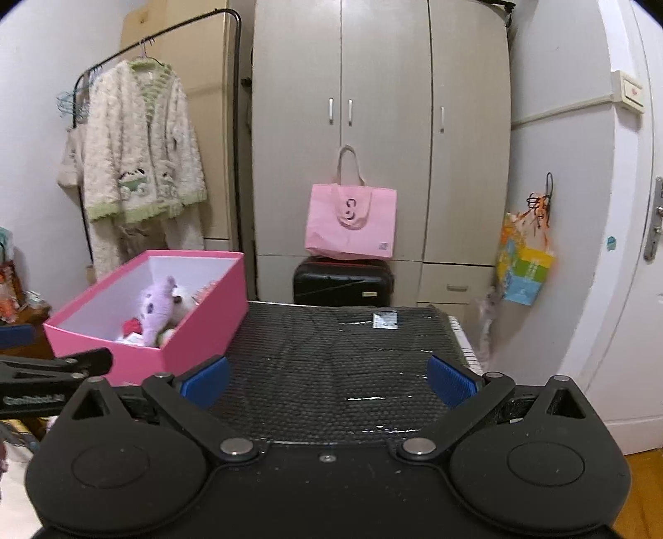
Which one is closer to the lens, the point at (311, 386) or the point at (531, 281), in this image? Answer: The point at (311, 386)
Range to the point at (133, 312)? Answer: 47.3 cm
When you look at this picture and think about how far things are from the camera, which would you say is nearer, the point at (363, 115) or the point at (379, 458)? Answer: The point at (379, 458)
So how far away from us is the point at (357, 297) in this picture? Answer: 106.7 cm
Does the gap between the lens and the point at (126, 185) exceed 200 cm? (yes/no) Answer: No
